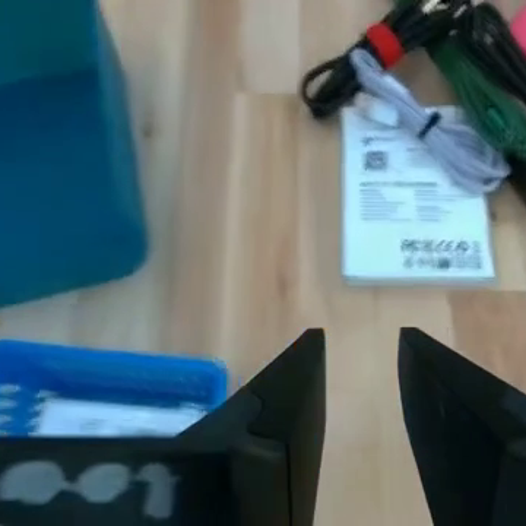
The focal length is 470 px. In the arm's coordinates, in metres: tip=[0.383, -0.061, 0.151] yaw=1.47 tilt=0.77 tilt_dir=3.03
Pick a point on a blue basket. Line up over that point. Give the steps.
Blue basket: pixel (25, 373)
Spot straight below the gripper: (340, 424)
Offset right in the image ≈ -0.152 m
Offset up in the image ≈ 0.018 m
Image right, in the arm's axes = (cos(yaw), sin(yaw)) = (cos(1.47), sin(1.47)) = (0.101, 0.995)
Image up, in the arm's axes = (-sin(yaw), cos(yaw)) = (-0.995, 0.101)
Move = offset right · image right + offset up · image up = -0.152 · (0.101, 0.995) + 0.018 · (-0.995, 0.101) = (-0.033, -0.149) m
Goal = tip + move = (0.383, -0.061) + (-0.033, -0.149) = (0.350, -0.210) m
Distance to move = √((-0.033)² + (-0.149)²) = 0.153 m
Lined up before moving (within 0.02 m)? 0.153 ≥ 0.02, so no
